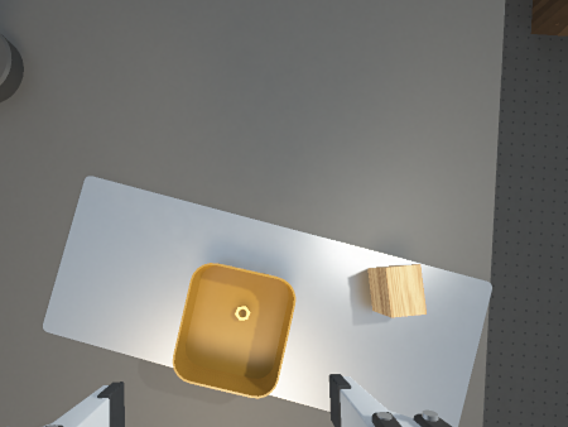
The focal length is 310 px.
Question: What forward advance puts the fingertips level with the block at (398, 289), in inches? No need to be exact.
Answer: 7 in

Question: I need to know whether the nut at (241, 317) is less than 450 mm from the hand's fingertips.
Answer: yes

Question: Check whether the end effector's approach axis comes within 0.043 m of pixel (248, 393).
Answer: no

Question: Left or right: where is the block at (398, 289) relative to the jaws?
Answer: right

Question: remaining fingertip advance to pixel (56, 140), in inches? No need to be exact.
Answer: 10 in

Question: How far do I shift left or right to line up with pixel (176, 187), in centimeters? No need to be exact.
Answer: 8 cm to the left

